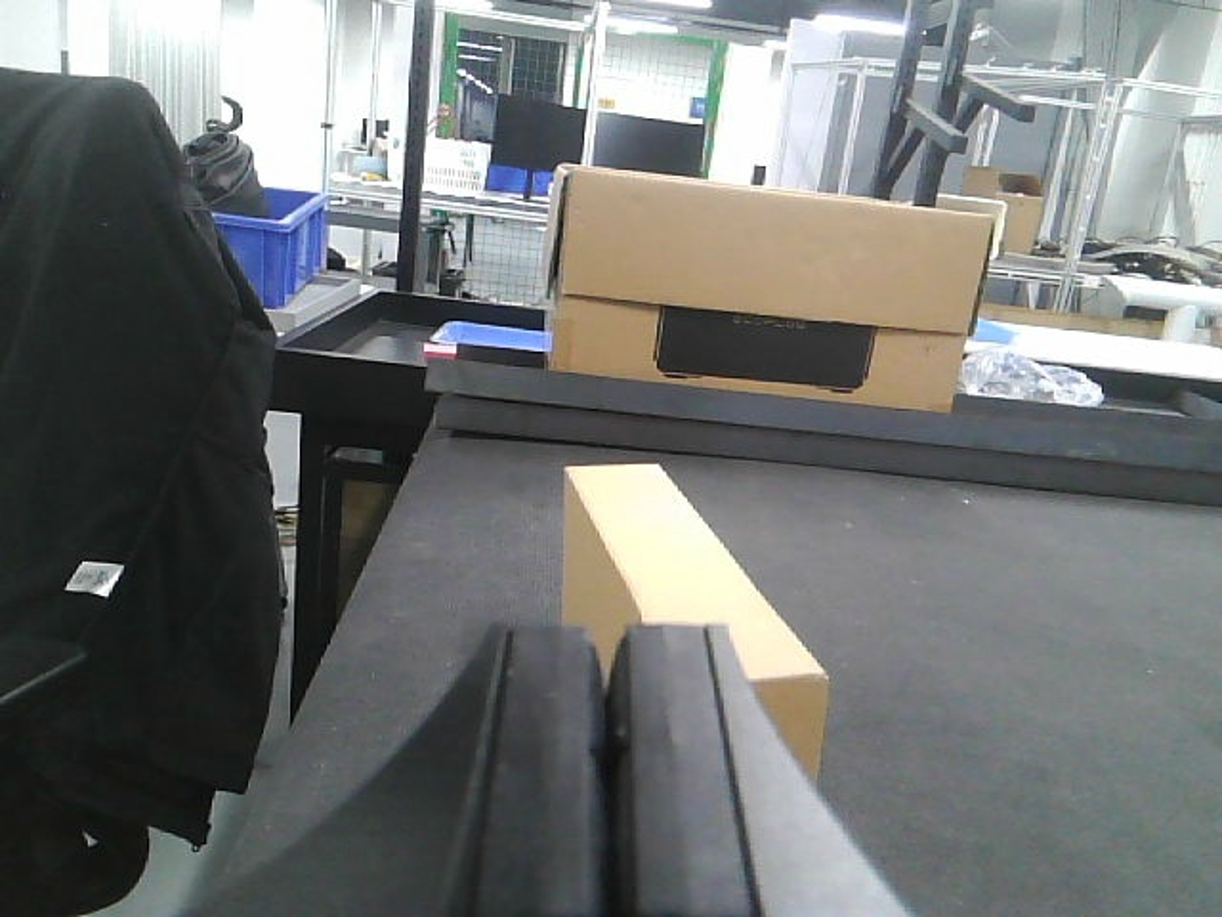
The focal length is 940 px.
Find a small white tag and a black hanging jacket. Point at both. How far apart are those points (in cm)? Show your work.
Small white tag: at (92, 575), depth ≈ 83.6 cm
Black hanging jacket: at (117, 440), depth ≈ 85.4 cm
Offset in the image plane ≈ 11.9 cm
Depth offset = 85.4 − 83.6 = 1.8 cm
Total distance = √(offset in the image plane² + depth offset²) = √(11.9² + 1.8²) = 12.0 cm
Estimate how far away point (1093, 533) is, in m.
0.956
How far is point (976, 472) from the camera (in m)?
1.069
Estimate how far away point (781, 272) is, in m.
1.017
